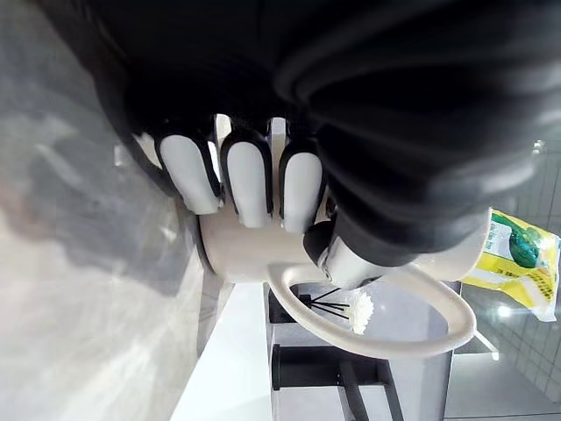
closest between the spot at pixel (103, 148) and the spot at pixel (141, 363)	The spot at pixel (103, 148)
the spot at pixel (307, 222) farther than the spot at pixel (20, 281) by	4.4 cm
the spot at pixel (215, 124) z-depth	9.4 cm
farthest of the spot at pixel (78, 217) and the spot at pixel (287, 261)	The spot at pixel (287, 261)
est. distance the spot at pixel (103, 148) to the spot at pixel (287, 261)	8.8 cm
